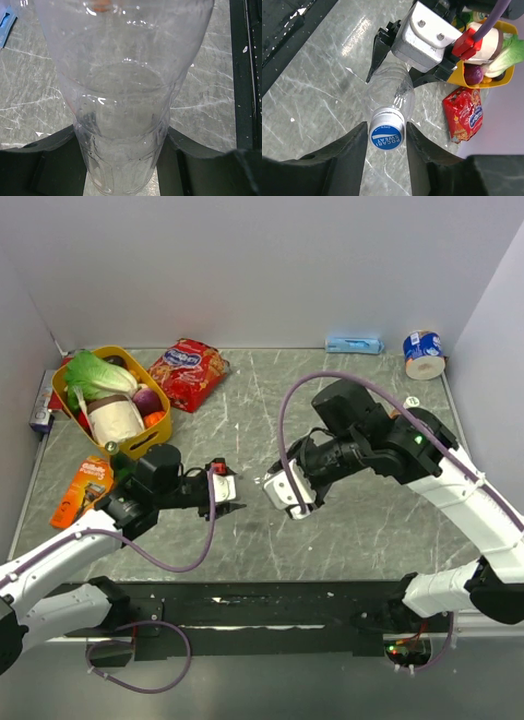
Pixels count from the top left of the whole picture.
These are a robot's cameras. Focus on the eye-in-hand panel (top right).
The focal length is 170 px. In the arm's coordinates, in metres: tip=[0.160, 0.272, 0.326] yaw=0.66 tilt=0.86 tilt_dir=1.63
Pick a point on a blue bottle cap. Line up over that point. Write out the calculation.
Blue bottle cap: pixel (387, 134)
Spot straight below the gripper: (386, 126)
Offset right in the picture ~ -0.004 m
Offset up in the picture ~ -0.003 m
Picture right, in the arm's axes = (cos(yaw), sin(yaw)) = (cos(0.66), sin(0.66)) = (0.790, 0.613)
Picture up, in the arm's axes = (-sin(yaw), cos(yaw)) = (-0.613, 0.790)
Move = offset right * picture right + offset up * picture up = -0.004 * (0.790, 0.613) + (-0.003) * (-0.613, 0.790) = (-0.001, -0.005) m
New position = tip + move = (0.160, 0.272) + (-0.001, -0.005) = (0.159, 0.267) m
Distance to move = sqrt((-0.001)**2 + (-0.005)**2) = 0.005 m
Already lined up (within 0.02 m)? 0.005 < 0.02, so yes
